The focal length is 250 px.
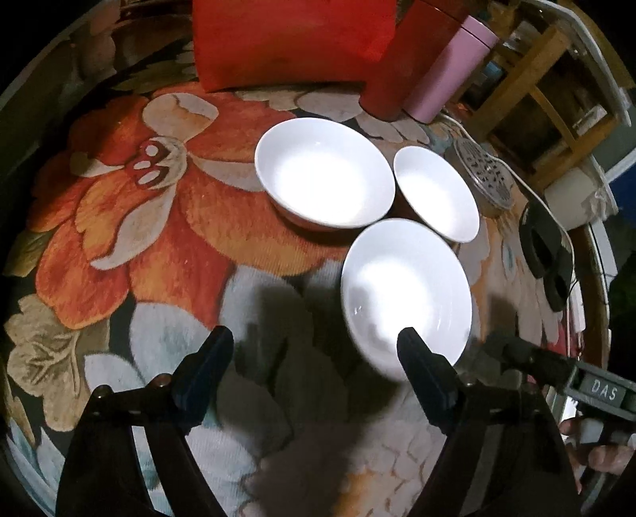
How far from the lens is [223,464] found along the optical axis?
11.9 centimetres

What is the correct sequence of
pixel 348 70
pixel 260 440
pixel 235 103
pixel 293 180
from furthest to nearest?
pixel 348 70, pixel 235 103, pixel 293 180, pixel 260 440

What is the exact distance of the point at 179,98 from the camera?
21.4cm

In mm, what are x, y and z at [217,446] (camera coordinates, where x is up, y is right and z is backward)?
(-125, -69, -124)

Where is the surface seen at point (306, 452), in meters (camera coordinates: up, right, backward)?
(-0.136, -0.008, -0.140)

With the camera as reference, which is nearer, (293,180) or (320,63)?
(293,180)

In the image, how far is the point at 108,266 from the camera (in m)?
0.140

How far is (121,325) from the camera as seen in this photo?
0.131 m

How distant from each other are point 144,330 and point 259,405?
0.097 metres

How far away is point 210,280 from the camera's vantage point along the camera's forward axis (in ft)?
0.539

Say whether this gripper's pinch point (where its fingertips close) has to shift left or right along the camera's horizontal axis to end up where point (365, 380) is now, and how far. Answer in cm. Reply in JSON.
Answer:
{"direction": "right", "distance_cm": 3.7}

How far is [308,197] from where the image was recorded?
0.645 feet

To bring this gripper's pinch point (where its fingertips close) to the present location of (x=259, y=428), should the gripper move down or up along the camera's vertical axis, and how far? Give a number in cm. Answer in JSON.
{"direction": "down", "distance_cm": 7.8}

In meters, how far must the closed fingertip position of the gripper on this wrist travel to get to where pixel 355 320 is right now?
0.027

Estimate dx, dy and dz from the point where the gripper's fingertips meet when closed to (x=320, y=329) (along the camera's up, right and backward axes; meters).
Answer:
(-0.013, 0.003, -0.046)

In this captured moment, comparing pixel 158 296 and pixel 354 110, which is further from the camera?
pixel 354 110

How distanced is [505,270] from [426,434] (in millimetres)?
249

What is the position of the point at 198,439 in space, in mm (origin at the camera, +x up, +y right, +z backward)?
(-120, -82, -122)

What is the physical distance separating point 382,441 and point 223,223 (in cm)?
21.9

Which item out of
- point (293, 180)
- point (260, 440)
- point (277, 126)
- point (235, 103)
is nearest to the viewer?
point (260, 440)

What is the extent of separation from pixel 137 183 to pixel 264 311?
16.4 centimetres

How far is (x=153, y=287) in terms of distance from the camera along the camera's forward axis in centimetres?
14.9

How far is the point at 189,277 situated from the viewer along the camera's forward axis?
16.0 cm

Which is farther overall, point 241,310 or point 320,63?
point 320,63

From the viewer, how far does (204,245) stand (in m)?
0.171

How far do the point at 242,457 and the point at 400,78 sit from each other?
1.382 feet

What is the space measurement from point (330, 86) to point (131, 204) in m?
0.315
